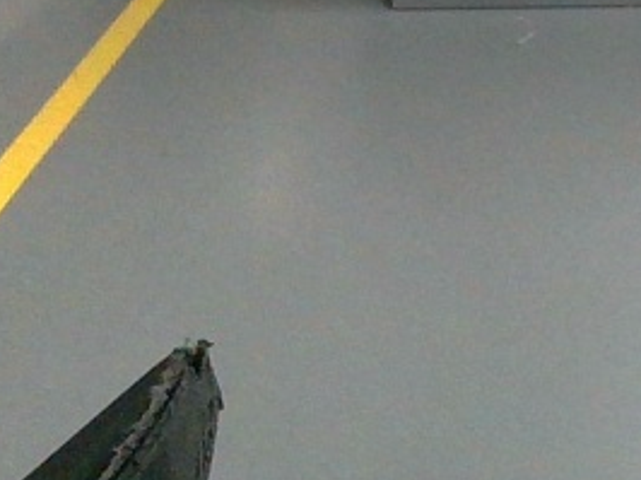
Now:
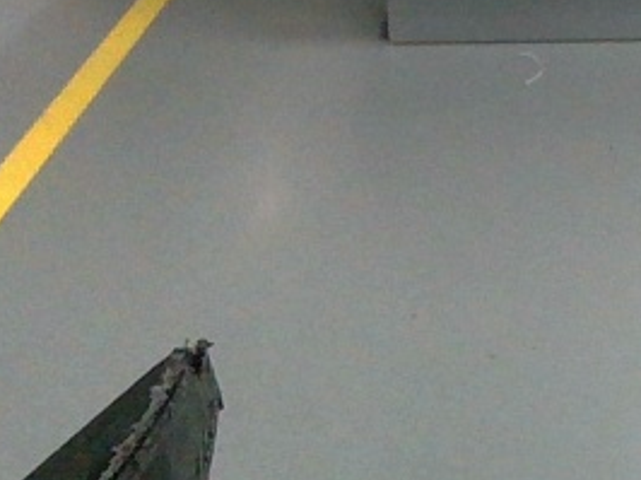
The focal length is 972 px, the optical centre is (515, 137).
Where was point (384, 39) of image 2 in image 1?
[387, 7]
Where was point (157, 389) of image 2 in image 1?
on the gripper
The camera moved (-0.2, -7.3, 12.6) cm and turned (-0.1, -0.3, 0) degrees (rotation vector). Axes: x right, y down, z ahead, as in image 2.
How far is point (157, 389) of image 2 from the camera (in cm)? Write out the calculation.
In image 1: it moves with the camera, so can't triangulate
Depth by eye ≈ 8.9 cm
